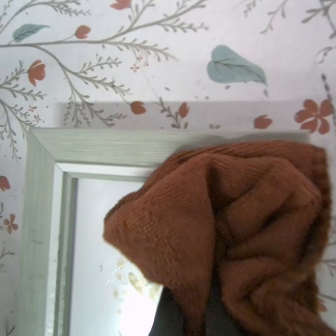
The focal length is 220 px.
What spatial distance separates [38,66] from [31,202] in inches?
3.36

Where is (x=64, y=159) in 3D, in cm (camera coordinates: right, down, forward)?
(-6.4, -0.5, 14.8)

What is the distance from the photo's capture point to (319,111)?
0.10 metres

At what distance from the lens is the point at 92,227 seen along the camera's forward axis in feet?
0.47

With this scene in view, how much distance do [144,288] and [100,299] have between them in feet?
0.10

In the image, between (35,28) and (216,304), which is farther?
(35,28)

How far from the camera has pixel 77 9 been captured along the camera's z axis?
14.6 cm

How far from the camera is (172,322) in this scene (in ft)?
0.22

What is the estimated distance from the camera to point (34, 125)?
6.28 inches

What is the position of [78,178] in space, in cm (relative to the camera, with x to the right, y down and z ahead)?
(-5.5, 0.5, 14.7)

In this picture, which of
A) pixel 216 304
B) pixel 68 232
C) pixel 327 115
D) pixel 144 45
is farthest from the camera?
pixel 68 232

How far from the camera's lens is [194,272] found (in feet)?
0.24

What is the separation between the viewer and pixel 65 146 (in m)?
0.15

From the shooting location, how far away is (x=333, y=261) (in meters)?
0.10

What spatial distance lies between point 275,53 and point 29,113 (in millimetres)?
160

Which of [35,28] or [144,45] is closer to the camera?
[144,45]

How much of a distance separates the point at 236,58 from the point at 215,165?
0.06 m
